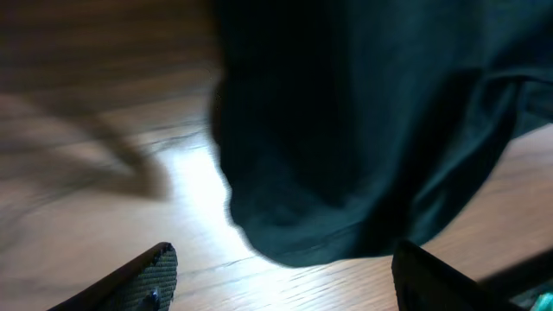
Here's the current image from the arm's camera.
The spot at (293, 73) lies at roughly 0.101 metres from the camera.
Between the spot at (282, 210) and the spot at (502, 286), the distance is 0.262 metres.
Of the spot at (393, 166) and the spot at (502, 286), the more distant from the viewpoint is the spot at (502, 286).
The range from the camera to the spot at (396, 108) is 0.115 metres.
